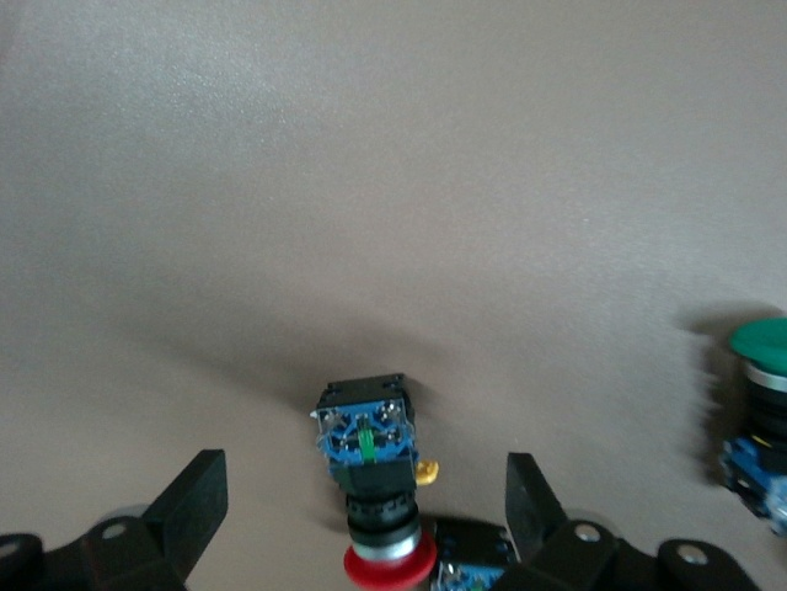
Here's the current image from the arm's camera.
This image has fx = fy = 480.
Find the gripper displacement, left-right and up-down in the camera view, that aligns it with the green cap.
5.7 in right, 1.7 in up
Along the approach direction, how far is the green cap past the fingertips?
0.6 in
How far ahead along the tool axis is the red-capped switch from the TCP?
0.6 in
